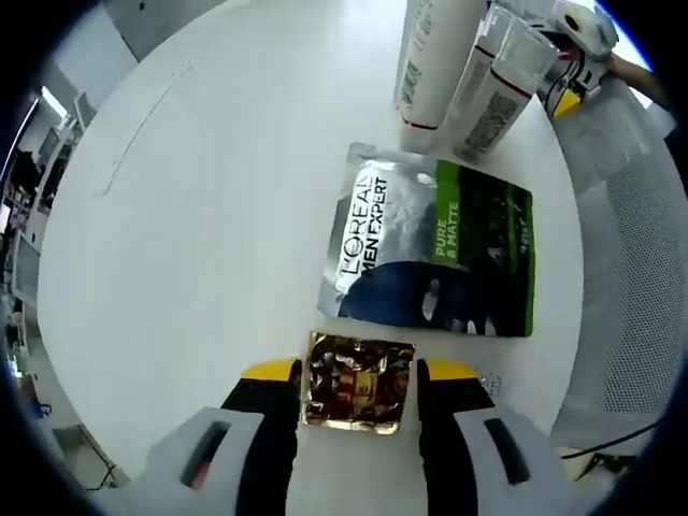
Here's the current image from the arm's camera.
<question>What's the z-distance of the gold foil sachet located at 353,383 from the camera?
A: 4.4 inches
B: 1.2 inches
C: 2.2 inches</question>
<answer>A</answer>
